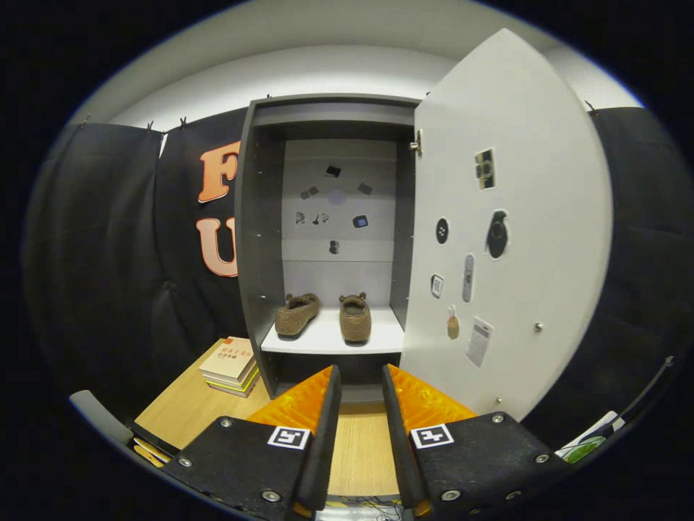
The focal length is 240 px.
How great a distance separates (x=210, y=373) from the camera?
21.76 inches

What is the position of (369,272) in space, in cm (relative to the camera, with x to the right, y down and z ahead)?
(7.0, 4.2, 73.3)

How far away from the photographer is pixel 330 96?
351 mm

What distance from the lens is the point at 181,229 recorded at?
34.96 inches

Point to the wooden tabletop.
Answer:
(360, 449)

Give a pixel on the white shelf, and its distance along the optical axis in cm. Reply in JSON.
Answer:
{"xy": [332, 339], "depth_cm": 50.8}

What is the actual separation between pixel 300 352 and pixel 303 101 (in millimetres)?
590

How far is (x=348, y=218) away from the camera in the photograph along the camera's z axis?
70.9 centimetres

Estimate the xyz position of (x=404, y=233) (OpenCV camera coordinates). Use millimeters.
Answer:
(144, -79, 582)

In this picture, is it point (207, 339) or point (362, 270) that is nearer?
point (362, 270)

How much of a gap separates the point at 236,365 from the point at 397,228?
0.683 meters

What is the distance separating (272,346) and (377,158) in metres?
0.664

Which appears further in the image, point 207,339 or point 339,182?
point 207,339

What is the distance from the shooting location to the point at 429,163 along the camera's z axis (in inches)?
12.73

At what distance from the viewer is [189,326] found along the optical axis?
0.947m

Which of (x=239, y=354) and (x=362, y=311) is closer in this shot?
(x=362, y=311)

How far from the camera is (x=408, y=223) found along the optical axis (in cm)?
54.8

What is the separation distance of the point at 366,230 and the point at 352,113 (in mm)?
400

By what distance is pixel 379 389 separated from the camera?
20.90 inches
